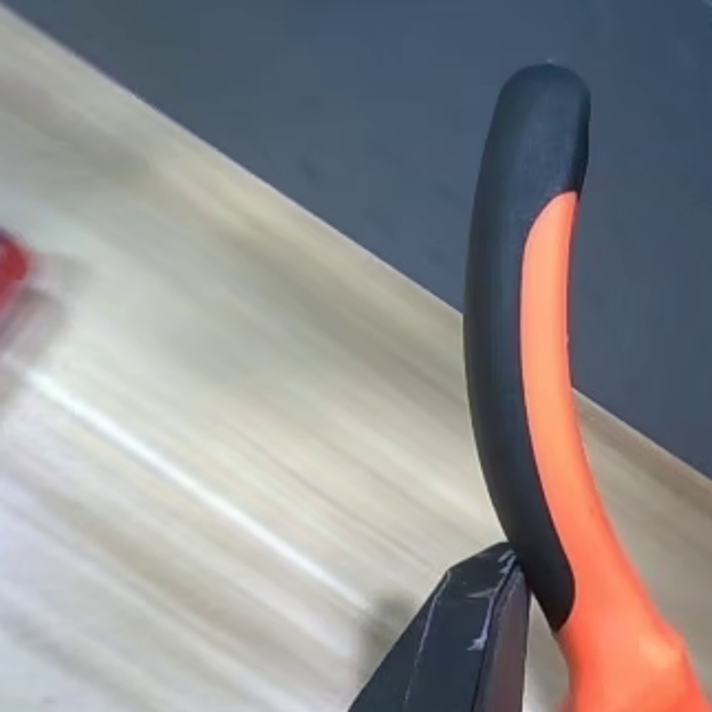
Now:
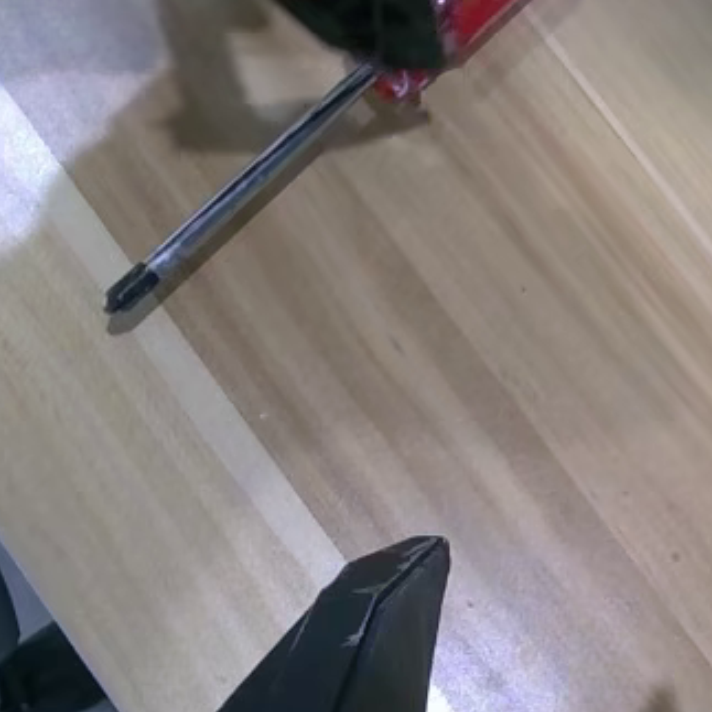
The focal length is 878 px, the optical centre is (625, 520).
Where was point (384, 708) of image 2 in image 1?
on the gripper
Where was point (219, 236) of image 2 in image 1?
out of view
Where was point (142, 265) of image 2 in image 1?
out of view
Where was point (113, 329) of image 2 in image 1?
out of view
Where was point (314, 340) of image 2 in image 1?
out of view
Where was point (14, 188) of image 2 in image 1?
out of view
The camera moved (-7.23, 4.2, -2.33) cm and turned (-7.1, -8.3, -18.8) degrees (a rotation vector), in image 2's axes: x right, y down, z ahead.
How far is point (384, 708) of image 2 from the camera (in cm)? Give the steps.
Match in image 1: it moves with the camera, so can't triangulate
Depth ≈ 10.1 cm
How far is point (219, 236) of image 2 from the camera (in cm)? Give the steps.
Match in image 1: out of view, so can't triangulate
Depth ≈ 21.7 cm
